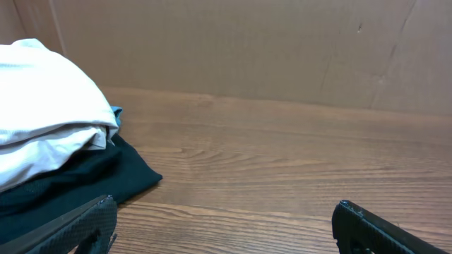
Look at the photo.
Prompt: how far is the black garment seen at (110, 171) off the gripper centerline, left or right? Use a full sentence.
Response: The left/right gap between the gripper fingers and the black garment seen at (110, 171) measures 14.8 centimeters to the left.

Prompt: Is the white garment seen at (57, 116) to the gripper's left or to its right? Use a full sentence.
Response: To reach the white garment seen at (57, 116), the hand has to go left.

Prompt: What's the forward offset of the black garment seen at (110, 171) from the fingertips along the tool axis? Use a full sentence.
Response: The gripper's remaining advance to be level with the black garment seen at (110, 171) is 16.6 centimeters.

